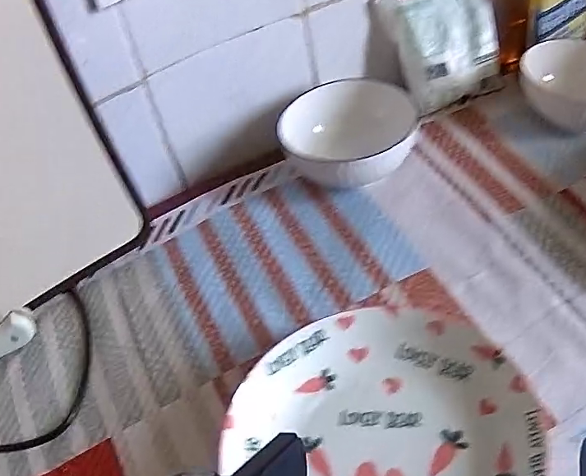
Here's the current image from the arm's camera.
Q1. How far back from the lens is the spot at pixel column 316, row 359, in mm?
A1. It's roughly 403 millimeters from the lens.

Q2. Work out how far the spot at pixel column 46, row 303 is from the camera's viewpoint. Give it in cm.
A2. Around 53.0 centimeters.

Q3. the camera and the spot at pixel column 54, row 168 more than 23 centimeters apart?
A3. Yes.

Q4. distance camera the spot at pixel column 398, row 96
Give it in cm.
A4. Roughly 53.2 centimeters from the viewpoint.

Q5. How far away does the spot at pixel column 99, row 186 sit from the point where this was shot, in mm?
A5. The depth is 495 millimeters.

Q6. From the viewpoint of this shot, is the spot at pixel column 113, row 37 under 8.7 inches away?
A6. No.

